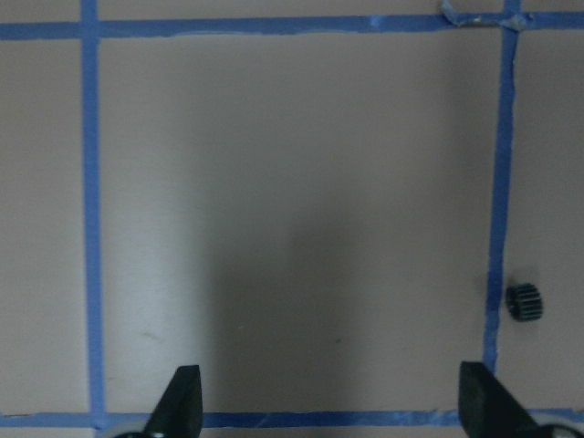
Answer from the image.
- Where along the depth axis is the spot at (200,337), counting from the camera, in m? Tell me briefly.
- From where the picture was taken, the spot at (200,337) is about 0.263 m away.
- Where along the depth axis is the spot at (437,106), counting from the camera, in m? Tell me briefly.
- From where the picture was taken, the spot at (437,106) is about 0.249 m away.
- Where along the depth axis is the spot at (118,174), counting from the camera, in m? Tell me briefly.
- From where the picture was taken, the spot at (118,174) is about 0.255 m away.
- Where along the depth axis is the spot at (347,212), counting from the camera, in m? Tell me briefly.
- From where the picture was taken, the spot at (347,212) is about 0.255 m away.
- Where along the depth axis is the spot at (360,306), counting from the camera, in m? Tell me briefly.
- From where the picture was taken, the spot at (360,306) is about 0.260 m away.
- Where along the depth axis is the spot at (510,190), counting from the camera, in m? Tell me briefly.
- From where the picture was taken, the spot at (510,190) is about 0.252 m away.
